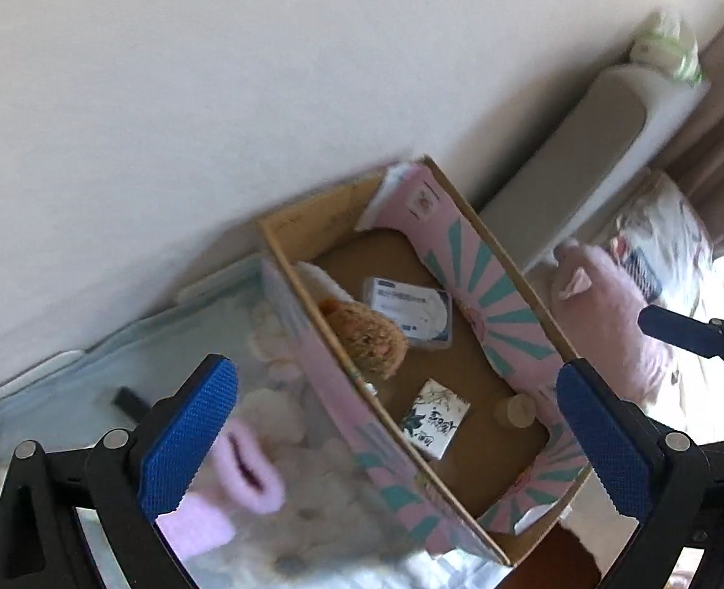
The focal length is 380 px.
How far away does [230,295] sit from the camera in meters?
0.363

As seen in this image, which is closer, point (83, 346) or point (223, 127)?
point (223, 127)

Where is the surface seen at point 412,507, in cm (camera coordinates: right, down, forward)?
(3.8, 17.9, 27.8)

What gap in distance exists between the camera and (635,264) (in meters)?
0.584

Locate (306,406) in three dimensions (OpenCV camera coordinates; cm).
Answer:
(-5.3, 10.5, 34.2)

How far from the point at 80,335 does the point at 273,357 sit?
19.1 cm

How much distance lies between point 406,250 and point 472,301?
9.4 cm

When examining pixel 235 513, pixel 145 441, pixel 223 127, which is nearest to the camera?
pixel 145 441

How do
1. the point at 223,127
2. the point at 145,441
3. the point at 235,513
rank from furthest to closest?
the point at 235,513, the point at 223,127, the point at 145,441

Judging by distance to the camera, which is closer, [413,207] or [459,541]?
[459,541]

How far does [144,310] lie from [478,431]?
0.339 metres

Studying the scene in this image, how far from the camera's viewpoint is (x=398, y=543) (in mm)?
303

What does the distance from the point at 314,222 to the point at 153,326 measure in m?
0.187

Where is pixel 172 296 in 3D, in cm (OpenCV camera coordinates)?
(-17.9, 0.5, 32.4)

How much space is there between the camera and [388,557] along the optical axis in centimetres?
29.5

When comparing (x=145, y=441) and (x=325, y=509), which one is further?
(x=325, y=509)

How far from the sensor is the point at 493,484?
12.73 inches

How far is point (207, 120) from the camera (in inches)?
7.47

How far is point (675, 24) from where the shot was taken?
1.068ft

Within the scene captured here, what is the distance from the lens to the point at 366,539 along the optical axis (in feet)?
0.985

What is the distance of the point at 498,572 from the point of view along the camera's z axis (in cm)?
29.2

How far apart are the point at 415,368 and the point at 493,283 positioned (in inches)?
4.34

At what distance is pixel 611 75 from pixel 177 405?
498 millimetres
